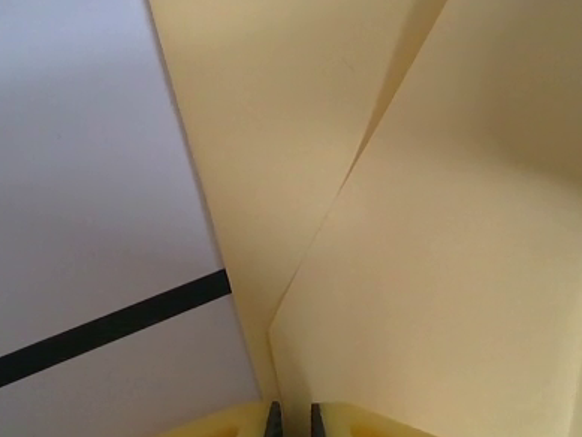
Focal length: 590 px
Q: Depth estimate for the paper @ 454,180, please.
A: 0.102 m.
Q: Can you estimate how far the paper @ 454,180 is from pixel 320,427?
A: 0.047 m.
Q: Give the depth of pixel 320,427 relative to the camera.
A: 0.082 m.
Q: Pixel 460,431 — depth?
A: 0.103 m.
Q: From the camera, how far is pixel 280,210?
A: 0.093 m.
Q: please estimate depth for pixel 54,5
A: 0.082 m.
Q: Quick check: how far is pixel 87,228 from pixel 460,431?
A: 0.071 m.
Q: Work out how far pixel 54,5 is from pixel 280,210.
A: 0.044 m.
